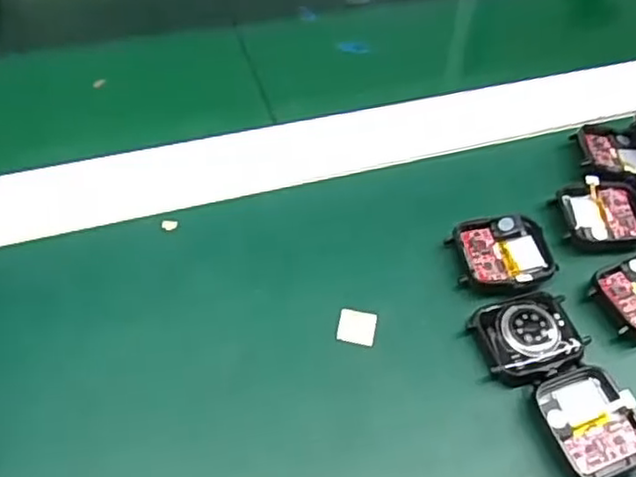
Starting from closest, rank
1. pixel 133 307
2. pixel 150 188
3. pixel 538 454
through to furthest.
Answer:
pixel 538 454, pixel 133 307, pixel 150 188

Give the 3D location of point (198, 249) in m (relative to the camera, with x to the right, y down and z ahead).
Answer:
(-0.054, 0.005, 0.309)

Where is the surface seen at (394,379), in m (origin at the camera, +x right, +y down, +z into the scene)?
(0.032, 0.058, 0.274)

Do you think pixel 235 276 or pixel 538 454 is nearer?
pixel 538 454

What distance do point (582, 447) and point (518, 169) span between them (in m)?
0.15

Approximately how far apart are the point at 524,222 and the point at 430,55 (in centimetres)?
69.1

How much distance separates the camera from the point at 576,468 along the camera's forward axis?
249mm

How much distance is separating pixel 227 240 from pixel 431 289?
9.6 centimetres

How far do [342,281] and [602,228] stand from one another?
0.426 feet

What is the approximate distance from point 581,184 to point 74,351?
24.8 cm

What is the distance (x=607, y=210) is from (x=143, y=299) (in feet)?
0.74

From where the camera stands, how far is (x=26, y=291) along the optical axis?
0.29 meters

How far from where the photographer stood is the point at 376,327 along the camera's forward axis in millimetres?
289

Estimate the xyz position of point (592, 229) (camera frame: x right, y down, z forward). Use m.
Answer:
(0.134, -0.004, 0.316)

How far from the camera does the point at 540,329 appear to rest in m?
0.28

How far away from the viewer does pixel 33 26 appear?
3.937 ft

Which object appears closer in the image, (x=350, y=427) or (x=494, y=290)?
(x=350, y=427)

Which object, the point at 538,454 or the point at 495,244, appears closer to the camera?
the point at 538,454

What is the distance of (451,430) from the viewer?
0.26 meters

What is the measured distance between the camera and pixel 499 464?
0.835 ft

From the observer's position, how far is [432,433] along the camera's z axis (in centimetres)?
26.0

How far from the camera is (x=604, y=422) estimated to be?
0.848 feet

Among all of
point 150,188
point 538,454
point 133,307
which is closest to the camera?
point 538,454
